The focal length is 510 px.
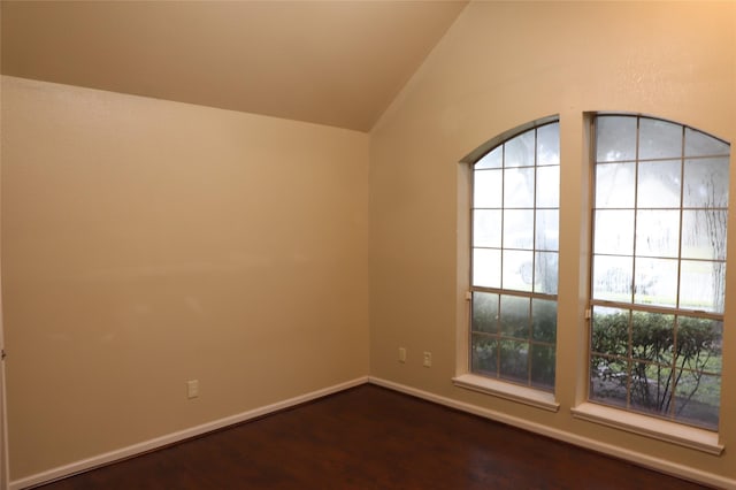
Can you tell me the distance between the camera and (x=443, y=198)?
4.07 meters

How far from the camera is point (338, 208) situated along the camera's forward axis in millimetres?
4445

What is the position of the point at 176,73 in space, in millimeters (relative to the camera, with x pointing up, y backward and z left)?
(1083, -3188, 1206)

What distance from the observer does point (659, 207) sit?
3139 millimetres

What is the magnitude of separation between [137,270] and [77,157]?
77cm

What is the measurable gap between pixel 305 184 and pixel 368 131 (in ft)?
2.86

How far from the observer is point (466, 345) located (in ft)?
13.5

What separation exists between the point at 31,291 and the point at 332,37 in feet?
8.09

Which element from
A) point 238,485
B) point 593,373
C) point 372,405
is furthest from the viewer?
point 372,405

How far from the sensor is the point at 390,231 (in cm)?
450

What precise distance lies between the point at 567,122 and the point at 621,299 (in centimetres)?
122

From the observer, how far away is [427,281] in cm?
423

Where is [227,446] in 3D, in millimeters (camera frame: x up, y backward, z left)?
(-1355, -3396, 946)

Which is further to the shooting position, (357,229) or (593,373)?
(357,229)

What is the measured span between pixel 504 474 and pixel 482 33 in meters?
3.02

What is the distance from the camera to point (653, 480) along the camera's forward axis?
9.57 feet

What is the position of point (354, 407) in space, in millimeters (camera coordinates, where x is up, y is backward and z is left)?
(-1323, -4113, 108)

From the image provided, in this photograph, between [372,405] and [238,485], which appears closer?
[238,485]

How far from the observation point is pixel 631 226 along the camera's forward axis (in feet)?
10.7

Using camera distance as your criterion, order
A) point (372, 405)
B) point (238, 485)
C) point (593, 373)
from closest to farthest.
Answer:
1. point (238, 485)
2. point (593, 373)
3. point (372, 405)

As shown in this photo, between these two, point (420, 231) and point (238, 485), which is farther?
point (420, 231)

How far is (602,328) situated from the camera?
11.2ft

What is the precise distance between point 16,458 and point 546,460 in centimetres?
311
